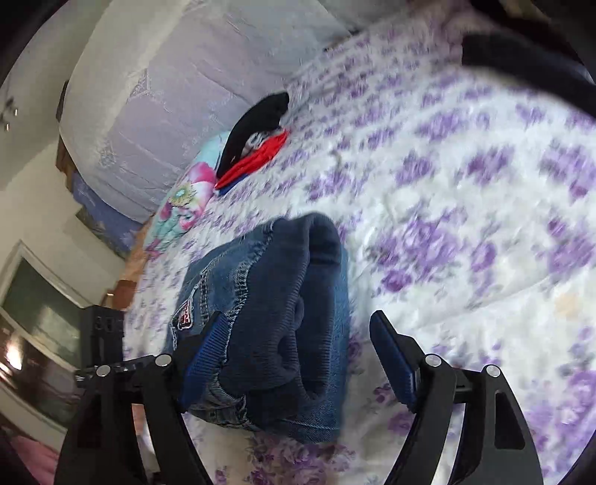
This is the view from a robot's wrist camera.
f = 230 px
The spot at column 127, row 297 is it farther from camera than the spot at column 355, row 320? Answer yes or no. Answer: Yes.
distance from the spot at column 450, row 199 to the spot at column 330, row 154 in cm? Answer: About 21.1 cm.
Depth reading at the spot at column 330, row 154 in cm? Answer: About 31.0 cm.
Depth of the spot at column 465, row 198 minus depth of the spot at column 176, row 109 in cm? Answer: About -55.7 cm.
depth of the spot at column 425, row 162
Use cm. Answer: About 17.6 cm.
